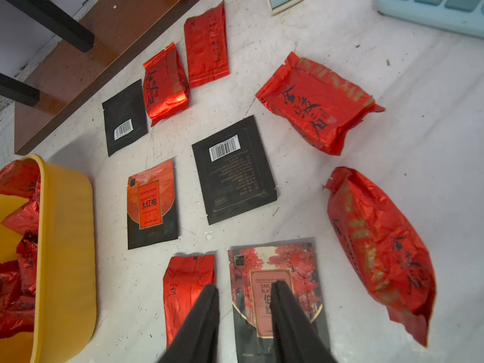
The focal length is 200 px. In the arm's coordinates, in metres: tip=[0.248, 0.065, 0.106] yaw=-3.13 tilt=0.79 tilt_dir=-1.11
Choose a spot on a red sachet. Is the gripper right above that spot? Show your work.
Red sachet: pixel (324, 105)
Going straight down, the gripper lands at: (286, 264)
Offset right in the image ≈ 0.041 m
Offset up in the image ≈ 0.121 m
Image right, in the arm's axes = (cos(yaw), sin(yaw)) = (cos(-3.13), sin(-3.13)) = (-1.000, -0.012)
Image up, in the arm's axes = (-sin(yaw), cos(yaw)) = (0.012, -1.000)
Move = offset right × image right + offset up × image up = 0.041 × (-1.000, -0.012) + 0.121 × (0.012, -1.000) = (-0.040, -0.121) m
Goal = tip + move = (0.248, 0.065) + (-0.040, -0.121) = (0.208, -0.056) m
Length of the move = √((-0.040)² + (-0.121)²) = 0.127 m
Lined up (within 0.02 m)? 0.127 ≥ 0.02, so no
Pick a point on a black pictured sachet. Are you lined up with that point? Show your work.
Black pictured sachet: pixel (237, 183)
Going straight down, the gripper lands at: (286, 264)
Offset right in the image ≈ -0.046 m
Offset up in the image ≈ 0.070 m
Image right, in the arm's axes = (cos(yaw), sin(yaw)) = (cos(-3.13), sin(-3.13)) = (-1.000, -0.012)
Image up, in the arm's axes = (-sin(yaw), cos(yaw)) = (0.012, -1.000)
Move = offset right × image right + offset up × image up = -0.046 × (-1.000, -0.012) + 0.070 × (0.012, -1.000) = (0.047, -0.069) m
Goal = tip + move = (0.248, 0.065) + (0.047, -0.069) = (0.295, -0.004) m
Length of the move = √(0.047² + (-0.069)²) = 0.083 m
Lined up (within 0.02 m)? 0.083 ≥ 0.02, so no
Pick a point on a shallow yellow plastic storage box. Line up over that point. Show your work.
Shallow yellow plastic storage box: pixel (66, 255)
Going straight down, the gripper lands at: (286, 264)
Offset right in the image ≈ -0.246 m
Offset up in the image ≈ -0.002 m
Image right, in the arm's axes = (cos(yaw), sin(yaw)) = (cos(-3.13), sin(-3.13)) = (-1.000, -0.012)
Image up, in the arm's axes = (-sin(yaw), cos(yaw)) = (0.012, -1.000)
Move = offset right × image right + offset up × image up = -0.246 × (-1.000, -0.012) + (-0.002) × (0.012, -1.000) = (0.246, 0.005) m
Goal = tip + move = (0.248, 0.065) + (0.246, 0.005) = (0.494, 0.070) m
Length of the move = √(0.246² + 0.005²) = 0.246 m
Already lined up (within 0.02 m)? 0.246 ≥ 0.02, so no
